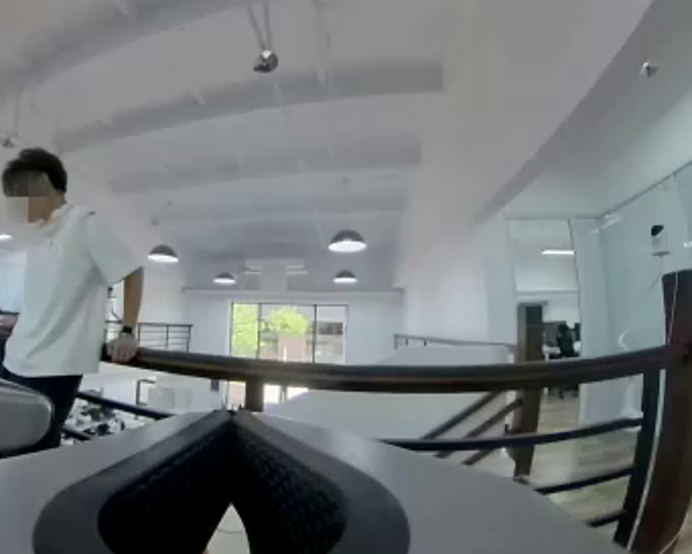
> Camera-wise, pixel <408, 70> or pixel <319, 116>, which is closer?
Pixel <408, 70>
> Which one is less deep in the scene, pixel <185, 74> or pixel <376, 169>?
Pixel <185, 74>
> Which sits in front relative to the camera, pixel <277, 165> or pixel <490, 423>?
Pixel <490, 423>
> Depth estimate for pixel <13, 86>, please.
Around 1.75 meters
